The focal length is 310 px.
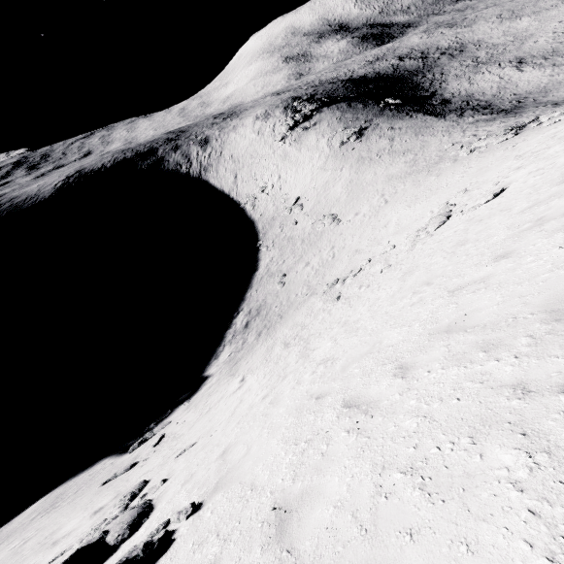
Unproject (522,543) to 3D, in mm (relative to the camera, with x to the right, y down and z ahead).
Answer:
(1486, 1613, 1949)

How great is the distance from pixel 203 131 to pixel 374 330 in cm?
7618

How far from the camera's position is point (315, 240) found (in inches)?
1491

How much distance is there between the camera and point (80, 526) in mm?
10725

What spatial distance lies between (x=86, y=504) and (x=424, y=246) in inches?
756

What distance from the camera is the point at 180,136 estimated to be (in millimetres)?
75601

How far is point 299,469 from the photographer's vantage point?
482 centimetres

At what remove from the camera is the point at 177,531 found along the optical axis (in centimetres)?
560

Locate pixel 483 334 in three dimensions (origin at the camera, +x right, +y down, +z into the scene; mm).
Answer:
(2992, 777, 4672)

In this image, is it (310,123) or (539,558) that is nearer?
(539,558)

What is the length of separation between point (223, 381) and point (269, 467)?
51.9 ft

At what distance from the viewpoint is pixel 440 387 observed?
4.16 m

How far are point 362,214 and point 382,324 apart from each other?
2714 cm

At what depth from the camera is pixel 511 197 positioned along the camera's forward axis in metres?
12.1

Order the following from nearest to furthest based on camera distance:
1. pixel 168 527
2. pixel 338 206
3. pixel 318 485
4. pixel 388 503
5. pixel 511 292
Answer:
pixel 388 503 < pixel 318 485 < pixel 511 292 < pixel 168 527 < pixel 338 206

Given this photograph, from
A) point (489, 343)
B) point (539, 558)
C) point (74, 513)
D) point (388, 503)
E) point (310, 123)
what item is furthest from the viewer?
point (310, 123)

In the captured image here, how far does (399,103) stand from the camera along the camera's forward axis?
52.5 meters

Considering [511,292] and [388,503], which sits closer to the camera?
[388,503]

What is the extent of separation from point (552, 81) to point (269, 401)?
58.1 m

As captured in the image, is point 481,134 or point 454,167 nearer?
point 454,167

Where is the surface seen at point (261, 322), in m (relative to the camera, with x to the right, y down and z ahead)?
(-1.89, 3.73, 28.41)

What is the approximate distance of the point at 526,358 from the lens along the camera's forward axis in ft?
11.4

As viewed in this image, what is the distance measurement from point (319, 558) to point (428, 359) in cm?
335
